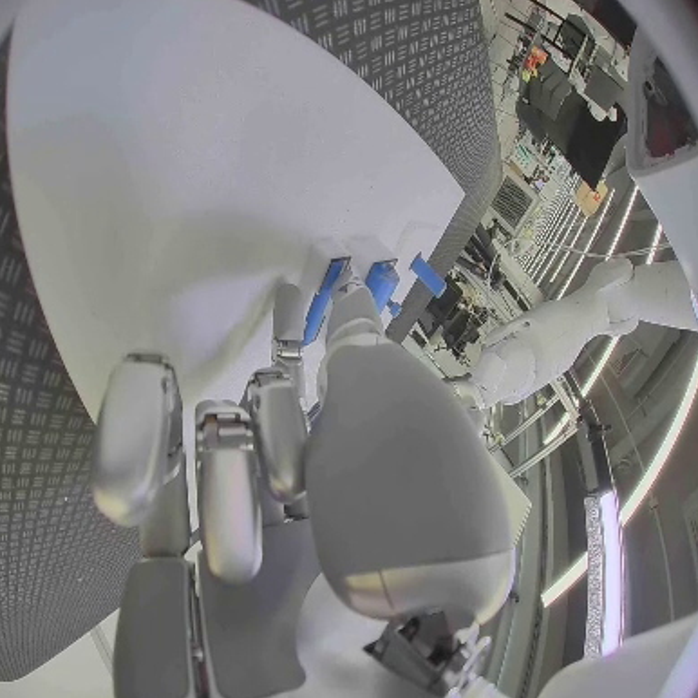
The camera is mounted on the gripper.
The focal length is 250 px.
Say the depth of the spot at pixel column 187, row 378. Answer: 10 centimetres
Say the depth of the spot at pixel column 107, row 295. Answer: 5 centimetres
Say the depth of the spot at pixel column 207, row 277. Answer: 8 centimetres
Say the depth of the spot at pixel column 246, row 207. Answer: 8 centimetres
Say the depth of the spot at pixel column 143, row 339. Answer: 7 centimetres
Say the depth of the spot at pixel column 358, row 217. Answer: 14 centimetres
